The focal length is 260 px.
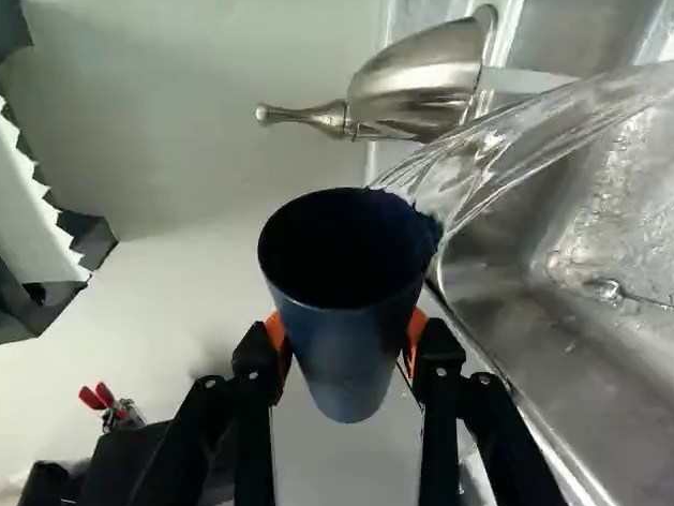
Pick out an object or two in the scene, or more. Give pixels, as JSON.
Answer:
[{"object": "dark cup", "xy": [346, 344]}]

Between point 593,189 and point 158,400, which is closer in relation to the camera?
point 593,189

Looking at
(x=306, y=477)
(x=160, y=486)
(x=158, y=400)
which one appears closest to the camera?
(x=160, y=486)

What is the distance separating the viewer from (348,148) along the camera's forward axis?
0.457 m

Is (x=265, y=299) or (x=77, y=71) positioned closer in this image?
(x=77, y=71)

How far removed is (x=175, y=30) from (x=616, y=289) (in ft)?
2.288

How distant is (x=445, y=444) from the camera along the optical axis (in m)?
0.089

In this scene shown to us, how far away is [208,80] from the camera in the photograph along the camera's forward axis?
36.0 cm

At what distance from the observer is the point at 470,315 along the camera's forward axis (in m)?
0.402

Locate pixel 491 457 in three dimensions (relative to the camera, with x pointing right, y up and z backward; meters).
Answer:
(0.063, -0.083, -0.097)

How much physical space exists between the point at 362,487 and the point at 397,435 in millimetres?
101

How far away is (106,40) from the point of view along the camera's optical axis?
0.312 metres

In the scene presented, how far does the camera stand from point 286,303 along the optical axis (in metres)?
0.089

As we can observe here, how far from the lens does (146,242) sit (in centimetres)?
44.7

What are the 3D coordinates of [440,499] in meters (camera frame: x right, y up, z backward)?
(0.032, -0.076, -0.073)

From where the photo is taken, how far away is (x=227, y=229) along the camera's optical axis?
0.474m

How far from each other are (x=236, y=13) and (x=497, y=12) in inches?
12.39
